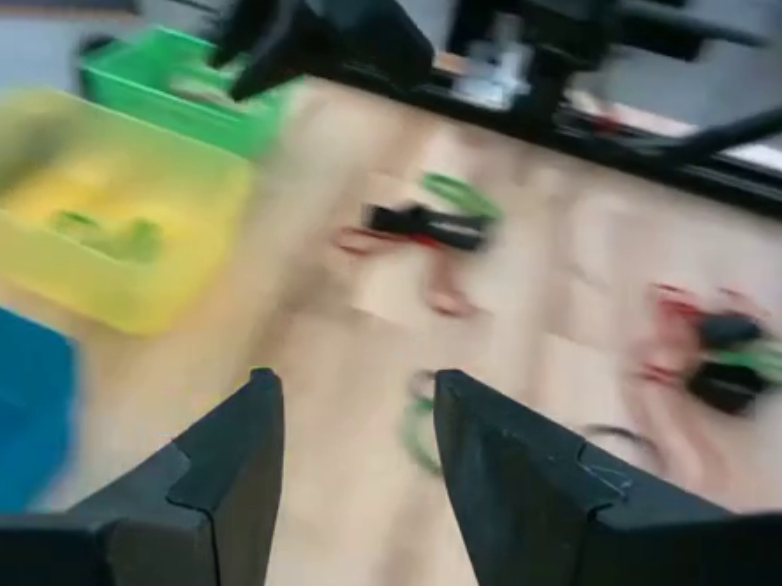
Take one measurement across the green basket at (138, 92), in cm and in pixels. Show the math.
Real span ~ 16.1 cm
Opposite edges: (93, 51), (280, 119)
Span in pixels = sqrt((280 - 93)**2 + (119 - 51)**2) = 199 px
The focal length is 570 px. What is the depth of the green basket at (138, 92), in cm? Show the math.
Distance = focal length * real span / span in pixels = 570 * 16.1 / 199 = 46.1 cm
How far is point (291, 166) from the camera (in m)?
0.50
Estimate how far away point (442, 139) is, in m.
0.57
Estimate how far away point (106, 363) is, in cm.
32.5
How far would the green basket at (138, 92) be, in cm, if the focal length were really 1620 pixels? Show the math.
Distance = focal length * real span / span in pixels = 1620 * 16.1 / 199 = 131.1 cm
